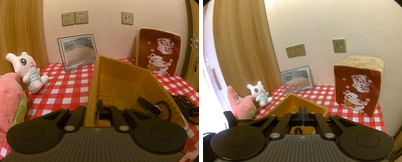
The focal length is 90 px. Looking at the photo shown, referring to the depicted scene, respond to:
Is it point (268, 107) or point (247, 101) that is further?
point (268, 107)

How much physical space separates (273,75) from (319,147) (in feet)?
2.692

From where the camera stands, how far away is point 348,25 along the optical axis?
1.426ft

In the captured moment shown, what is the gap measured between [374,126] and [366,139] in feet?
1.248

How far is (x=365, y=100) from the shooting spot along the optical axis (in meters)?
0.336

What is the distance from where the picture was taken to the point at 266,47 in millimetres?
706

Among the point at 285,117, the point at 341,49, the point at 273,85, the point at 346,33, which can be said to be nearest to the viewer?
the point at 285,117

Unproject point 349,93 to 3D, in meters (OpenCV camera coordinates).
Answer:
(0.223, 0.032, 0.400)

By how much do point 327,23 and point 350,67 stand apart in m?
0.365

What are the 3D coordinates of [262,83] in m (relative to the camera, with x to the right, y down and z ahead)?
(-0.318, -0.021, 0.705)

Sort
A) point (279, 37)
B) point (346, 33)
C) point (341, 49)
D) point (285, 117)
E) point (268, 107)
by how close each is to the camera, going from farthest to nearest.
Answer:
point (279, 37) → point (268, 107) → point (341, 49) → point (346, 33) → point (285, 117)

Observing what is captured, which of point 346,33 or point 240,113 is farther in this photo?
point 346,33

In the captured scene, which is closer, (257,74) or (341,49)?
(341,49)

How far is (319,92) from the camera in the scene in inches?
25.43

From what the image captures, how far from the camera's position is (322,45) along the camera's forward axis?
581mm

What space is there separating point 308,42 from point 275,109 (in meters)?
0.502

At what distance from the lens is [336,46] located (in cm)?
54.0

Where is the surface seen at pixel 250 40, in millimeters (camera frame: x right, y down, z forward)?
(-391, -344, 551)

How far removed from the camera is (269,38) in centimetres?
72.0

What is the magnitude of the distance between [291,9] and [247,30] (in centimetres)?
37.0

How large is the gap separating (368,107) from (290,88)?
53.1 cm

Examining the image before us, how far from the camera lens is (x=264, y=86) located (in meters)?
0.720

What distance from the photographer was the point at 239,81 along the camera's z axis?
0.519 m
